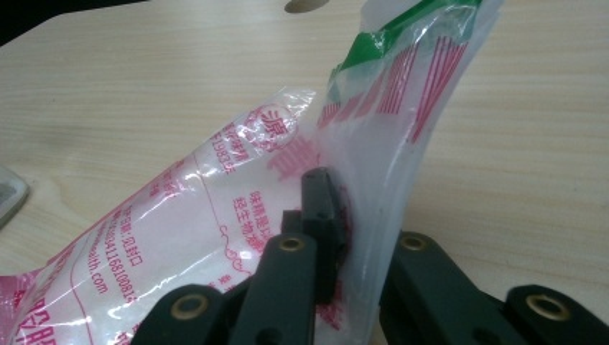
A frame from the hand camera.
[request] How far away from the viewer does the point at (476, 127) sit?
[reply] The camera sees the point at (476, 127) at a depth of 0.159 meters.
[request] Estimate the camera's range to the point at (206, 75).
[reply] The point at (206, 75) appears at a camera distance of 0.267 meters.
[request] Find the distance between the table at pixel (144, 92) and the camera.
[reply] The distance from the camera to the table at pixel (144, 92) comes out to 0.275 meters.
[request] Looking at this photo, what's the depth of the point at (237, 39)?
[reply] The depth of the point at (237, 39) is 0.299 meters.
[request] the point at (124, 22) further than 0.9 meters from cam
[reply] Nope.
